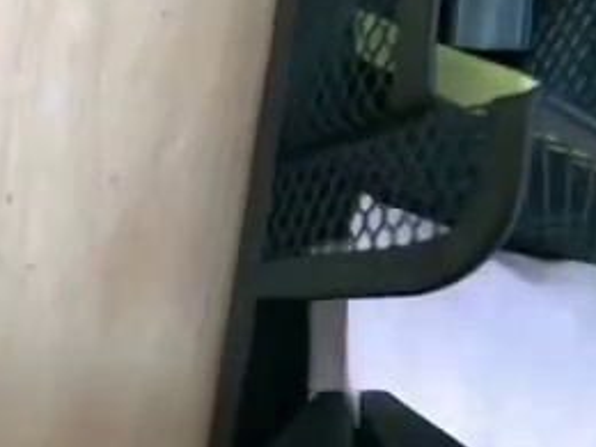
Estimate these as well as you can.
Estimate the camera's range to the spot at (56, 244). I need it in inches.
Roughly 4.0 in.
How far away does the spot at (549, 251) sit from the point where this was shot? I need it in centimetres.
Roughly 13.4 cm.
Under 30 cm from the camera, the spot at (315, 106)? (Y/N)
Y.
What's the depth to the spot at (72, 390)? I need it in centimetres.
Roughly 10.2 cm.
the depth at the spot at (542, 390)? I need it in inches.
Roughly 5.3 in.
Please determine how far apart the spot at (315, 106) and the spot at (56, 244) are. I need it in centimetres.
Roughly 4.1 cm.
